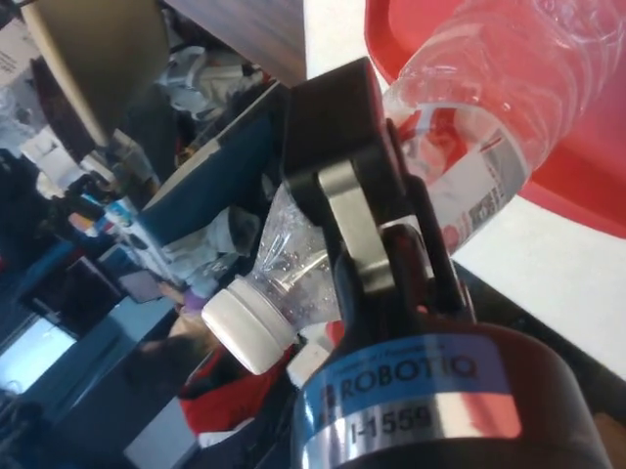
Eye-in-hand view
Q: I want to know how far point (251, 202) is from the camera. Report lengths in metres.
A: 2.10 metres
Q: Could you work out the distance between point (251, 202) and point (43, 259) (metres)?
A: 1.14 metres
Q: Compared with point (43, 259), is point (182, 197) closer to the camera? Return a boolean.
A: True
Q: i need the depth for point (72, 306)
Report lengths in metres.
A: 2.83 metres
Q: Report the depth value at point (320, 353). Report lengths in metres.
A: 1.40 metres
